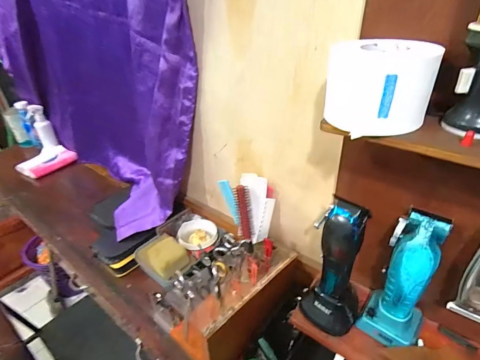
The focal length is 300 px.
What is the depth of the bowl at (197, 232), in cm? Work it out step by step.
Opposite edges: (176, 235), (218, 235)
True span ≈ 9.6 cm
Span in pixels = 218 − 176 = 42 px
Distance = focal length × true span / span in pixels = 300 × 9.6 / 42 = 68.6 cm
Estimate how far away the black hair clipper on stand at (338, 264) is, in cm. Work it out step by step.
Opposite edges: (348, 200), (323, 332)
True span ≈ 17.7 cm
Span in pixels = √((348 − 323)² + (332 − 200)²) = 134 px
Distance = focal length × true span / span in pixels = 300 × 17.7 / 134 = 39.6 cm
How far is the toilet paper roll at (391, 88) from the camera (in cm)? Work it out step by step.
Opposite edges: (326, 87), (433, 87)
True span ≈ 10.1 cm
Span in pixels = 433 − 326 = 107 px
Distance = focal length × true span / span in pixels = 300 × 10.1 / 107 = 28.3 cm
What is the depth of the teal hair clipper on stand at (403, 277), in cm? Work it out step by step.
Opposite edges: (427, 211), (382, 344)
True span ≈ 17.6 cm
Span in pixels = √((427 − 382)² + (344 − 211)²) = 140 px
Distance = focal length × true span / span in pixels = 300 × 17.6 / 140 = 37.7 cm
